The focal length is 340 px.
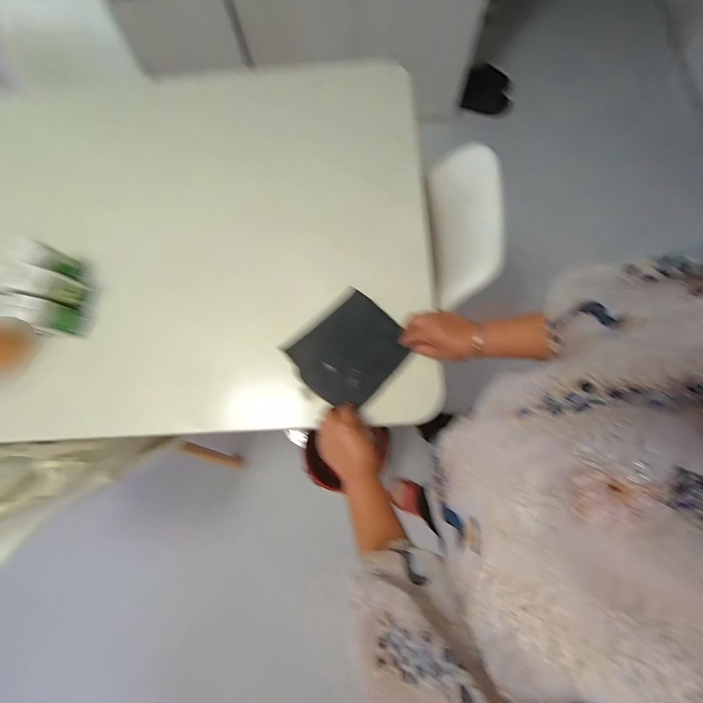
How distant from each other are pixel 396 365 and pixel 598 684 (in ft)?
1.51

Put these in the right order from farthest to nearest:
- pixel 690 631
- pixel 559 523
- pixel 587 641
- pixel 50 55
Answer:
pixel 50 55 → pixel 559 523 → pixel 587 641 → pixel 690 631

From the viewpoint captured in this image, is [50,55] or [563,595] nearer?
[563,595]

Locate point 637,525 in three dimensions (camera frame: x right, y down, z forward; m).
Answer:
(0.152, 0.092, 0.179)

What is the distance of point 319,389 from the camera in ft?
1.94

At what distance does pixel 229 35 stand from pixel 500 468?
1670 millimetres

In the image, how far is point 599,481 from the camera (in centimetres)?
20.8

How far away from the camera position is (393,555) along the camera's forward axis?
1.141 ft

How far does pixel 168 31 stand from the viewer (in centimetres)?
120.9

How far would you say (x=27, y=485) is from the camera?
0.67 meters

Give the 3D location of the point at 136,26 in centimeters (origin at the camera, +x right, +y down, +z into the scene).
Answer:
(-75.2, -113.7, 117.6)

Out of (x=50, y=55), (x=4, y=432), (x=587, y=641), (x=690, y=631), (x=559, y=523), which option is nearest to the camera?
(x=690, y=631)

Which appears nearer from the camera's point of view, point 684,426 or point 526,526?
point 684,426

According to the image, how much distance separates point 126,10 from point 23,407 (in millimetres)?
1388

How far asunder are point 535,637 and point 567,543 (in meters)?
0.05

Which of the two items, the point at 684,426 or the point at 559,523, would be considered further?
the point at 559,523

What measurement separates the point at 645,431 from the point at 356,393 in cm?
42.5

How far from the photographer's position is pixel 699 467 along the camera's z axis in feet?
0.55

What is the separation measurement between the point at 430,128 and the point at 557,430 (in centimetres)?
177.1

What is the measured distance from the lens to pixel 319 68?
2.478ft

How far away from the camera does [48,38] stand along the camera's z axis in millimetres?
870

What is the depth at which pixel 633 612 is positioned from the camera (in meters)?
0.15

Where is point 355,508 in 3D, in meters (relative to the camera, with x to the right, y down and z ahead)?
(0.005, 0.201, 0.429)
